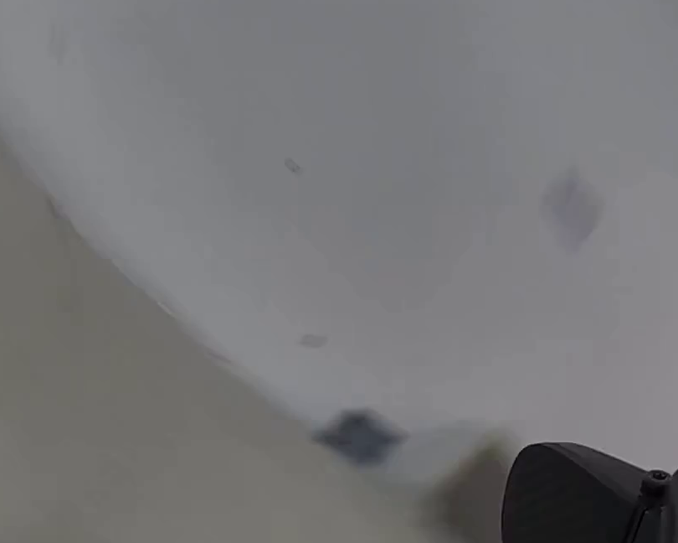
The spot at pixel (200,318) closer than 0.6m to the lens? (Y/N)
N.

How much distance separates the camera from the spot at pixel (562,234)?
135.5cm.

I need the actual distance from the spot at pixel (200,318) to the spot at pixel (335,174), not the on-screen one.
49.1cm.

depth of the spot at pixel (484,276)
131.7cm.

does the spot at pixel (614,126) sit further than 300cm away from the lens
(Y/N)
N.

